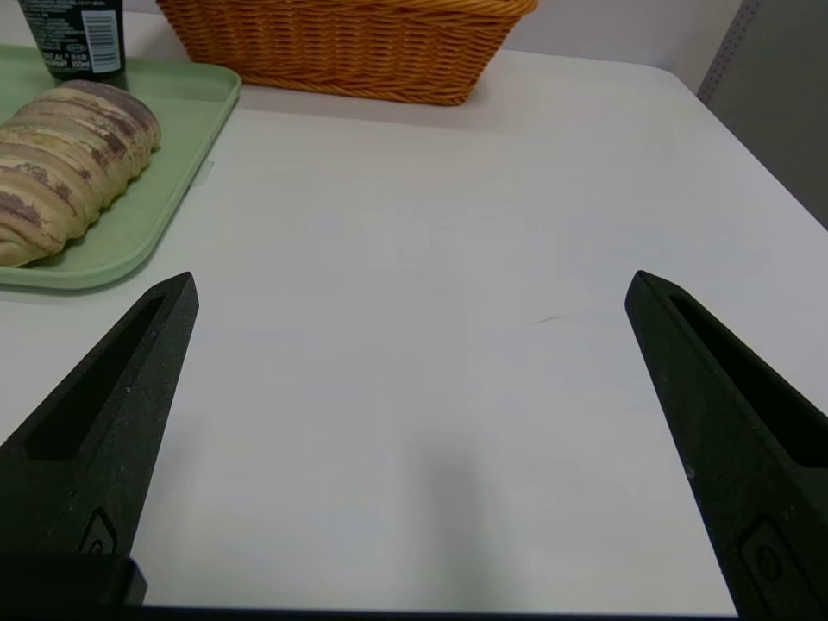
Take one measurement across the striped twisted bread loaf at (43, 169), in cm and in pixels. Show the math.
True size ~ 6.8 cm
Opposite edges: (2, 124), (91, 222)
Size in the image = sqrt((91 - 2)**2 + (222 - 124)**2) = 132 px
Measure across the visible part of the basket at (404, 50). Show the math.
True size ~ 23.9 cm
Opposite edges: (188, 52), (495, 52)
Size in the image = 495 - 188 = 307 px
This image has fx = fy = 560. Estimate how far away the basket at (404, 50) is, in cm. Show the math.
Distance from the camera = focal length * true size / size in the image = 560 * 23.9 / 307 = 43.6 cm
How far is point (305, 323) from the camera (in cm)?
26.1
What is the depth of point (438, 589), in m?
0.178
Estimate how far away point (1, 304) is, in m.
0.254
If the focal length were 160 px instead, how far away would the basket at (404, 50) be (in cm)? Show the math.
Distance from the camera = focal length * true size / size in the image = 160 * 23.9 / 307 = 12.5 cm
